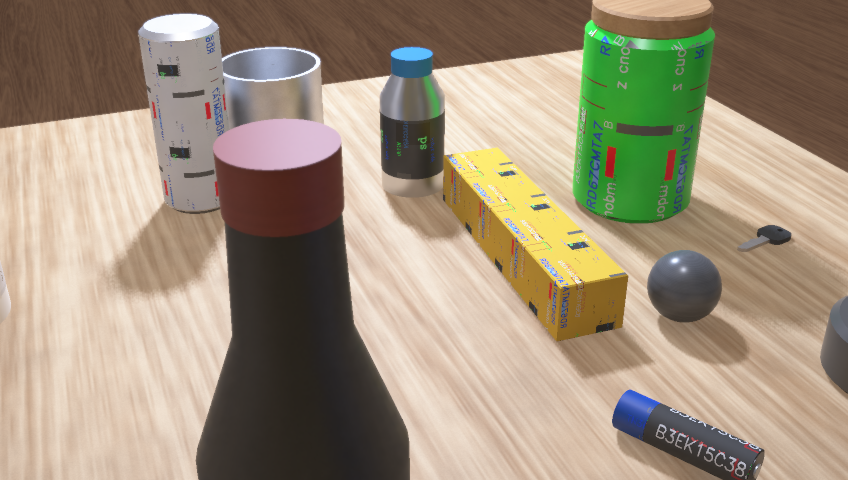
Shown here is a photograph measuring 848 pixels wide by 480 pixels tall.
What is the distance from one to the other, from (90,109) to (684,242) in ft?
9.097

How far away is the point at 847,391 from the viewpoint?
0.500 m

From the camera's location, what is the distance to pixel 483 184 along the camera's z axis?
0.644 metres

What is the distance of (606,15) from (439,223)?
18.2cm

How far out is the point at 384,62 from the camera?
3477 mm

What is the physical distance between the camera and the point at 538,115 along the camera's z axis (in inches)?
33.53

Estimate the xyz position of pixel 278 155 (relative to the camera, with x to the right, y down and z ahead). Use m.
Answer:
(-0.033, -0.019, 0.217)

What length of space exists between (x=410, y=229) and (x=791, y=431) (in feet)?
0.951

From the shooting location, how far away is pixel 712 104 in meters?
0.874

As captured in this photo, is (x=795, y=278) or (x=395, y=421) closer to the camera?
(x=395, y=421)

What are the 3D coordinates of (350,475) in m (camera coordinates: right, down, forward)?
(-0.019, 0.061, 0.245)

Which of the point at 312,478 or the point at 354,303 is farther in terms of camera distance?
the point at 354,303

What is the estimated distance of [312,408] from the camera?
238 millimetres

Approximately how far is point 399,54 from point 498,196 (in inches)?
5.26

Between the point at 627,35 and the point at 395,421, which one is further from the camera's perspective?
the point at 627,35

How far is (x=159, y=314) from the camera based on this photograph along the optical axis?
574 mm

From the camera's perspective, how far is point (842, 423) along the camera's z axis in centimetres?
48.5

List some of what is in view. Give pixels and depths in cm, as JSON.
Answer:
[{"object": "bottle", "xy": [412, 126], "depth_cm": 68.2}, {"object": "key", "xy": [766, 237], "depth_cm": 64.8}]
